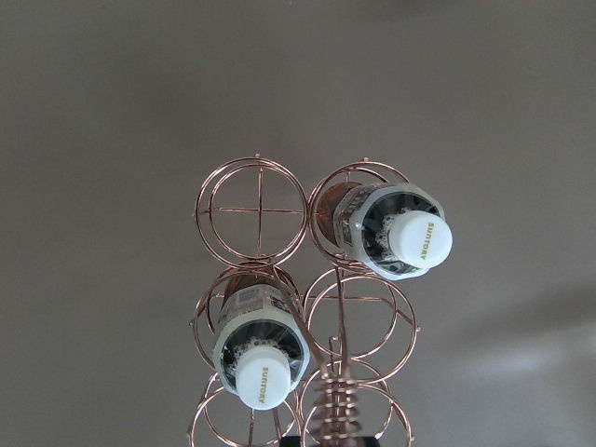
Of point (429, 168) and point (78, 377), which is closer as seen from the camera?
point (429, 168)

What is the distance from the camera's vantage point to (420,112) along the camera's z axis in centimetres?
49.6

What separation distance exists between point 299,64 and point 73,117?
25.5 centimetres

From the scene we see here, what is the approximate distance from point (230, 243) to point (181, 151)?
0.402ft

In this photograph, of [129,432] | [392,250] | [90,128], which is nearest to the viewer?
[392,250]

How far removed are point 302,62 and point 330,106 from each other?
56 mm

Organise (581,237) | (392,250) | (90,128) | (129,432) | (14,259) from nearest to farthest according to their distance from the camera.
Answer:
1. (392,250)
2. (90,128)
3. (14,259)
4. (581,237)
5. (129,432)

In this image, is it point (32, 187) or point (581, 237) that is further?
point (581, 237)

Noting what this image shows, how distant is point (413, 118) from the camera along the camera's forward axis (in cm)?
49.7

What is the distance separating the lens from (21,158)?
484mm

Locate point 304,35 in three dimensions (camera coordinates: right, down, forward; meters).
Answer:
(0.007, -0.205, 0.466)

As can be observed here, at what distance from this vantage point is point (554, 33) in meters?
0.48

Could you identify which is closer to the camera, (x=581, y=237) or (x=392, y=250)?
(x=392, y=250)

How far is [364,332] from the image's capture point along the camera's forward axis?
570 mm

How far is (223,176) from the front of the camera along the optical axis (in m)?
0.50

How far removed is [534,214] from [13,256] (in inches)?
24.98

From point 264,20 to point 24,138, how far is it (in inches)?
11.57

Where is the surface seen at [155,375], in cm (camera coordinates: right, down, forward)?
(-18.7, 19.7, 56.9)

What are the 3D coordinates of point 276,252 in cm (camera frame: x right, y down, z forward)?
(-2.6, 3.2, 51.4)

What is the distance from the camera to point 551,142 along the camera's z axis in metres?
0.51

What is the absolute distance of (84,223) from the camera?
50.9cm

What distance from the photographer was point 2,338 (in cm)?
54.2

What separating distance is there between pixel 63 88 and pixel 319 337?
421 millimetres
